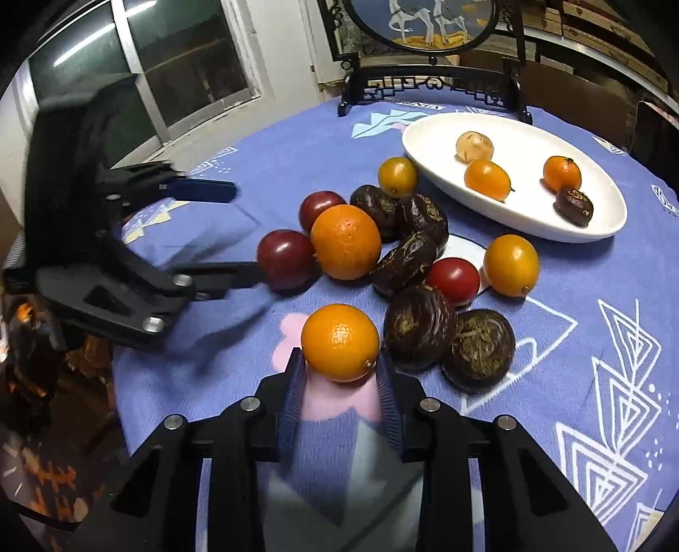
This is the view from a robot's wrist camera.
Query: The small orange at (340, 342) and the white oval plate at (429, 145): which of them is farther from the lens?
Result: white oval plate
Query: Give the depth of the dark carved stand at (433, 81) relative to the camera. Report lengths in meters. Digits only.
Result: 0.384
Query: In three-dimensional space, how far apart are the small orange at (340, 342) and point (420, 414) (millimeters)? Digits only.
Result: 45
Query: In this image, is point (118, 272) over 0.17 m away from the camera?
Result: No.
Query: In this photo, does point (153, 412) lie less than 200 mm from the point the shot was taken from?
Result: Yes.
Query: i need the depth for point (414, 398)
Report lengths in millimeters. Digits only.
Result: 83
